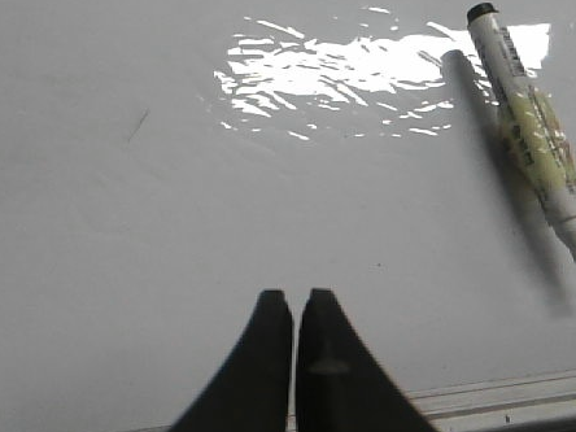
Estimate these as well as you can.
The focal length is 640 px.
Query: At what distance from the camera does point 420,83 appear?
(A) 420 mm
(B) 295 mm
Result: B
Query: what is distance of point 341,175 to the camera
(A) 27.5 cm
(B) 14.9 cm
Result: A
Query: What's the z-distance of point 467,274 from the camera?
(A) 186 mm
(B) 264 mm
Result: B
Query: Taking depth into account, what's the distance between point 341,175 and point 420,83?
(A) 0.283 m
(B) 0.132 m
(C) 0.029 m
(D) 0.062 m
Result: D
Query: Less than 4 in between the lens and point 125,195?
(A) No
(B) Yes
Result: A
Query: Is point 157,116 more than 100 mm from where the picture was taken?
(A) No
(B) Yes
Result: B
